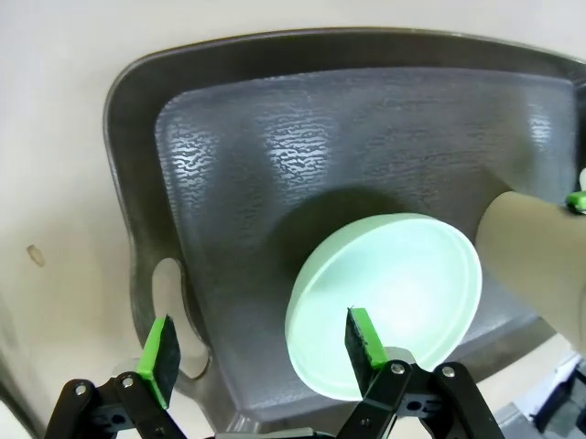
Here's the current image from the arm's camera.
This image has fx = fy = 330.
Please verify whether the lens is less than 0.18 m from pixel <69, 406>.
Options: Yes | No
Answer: Yes
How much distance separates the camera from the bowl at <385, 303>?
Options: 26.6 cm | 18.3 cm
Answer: 18.3 cm
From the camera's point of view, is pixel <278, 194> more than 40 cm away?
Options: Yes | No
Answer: No
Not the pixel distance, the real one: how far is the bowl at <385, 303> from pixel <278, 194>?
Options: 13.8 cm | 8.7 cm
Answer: 8.7 cm
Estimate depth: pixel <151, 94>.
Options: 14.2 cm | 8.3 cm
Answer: 14.2 cm
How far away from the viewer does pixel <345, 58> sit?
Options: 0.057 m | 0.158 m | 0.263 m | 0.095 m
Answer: 0.158 m
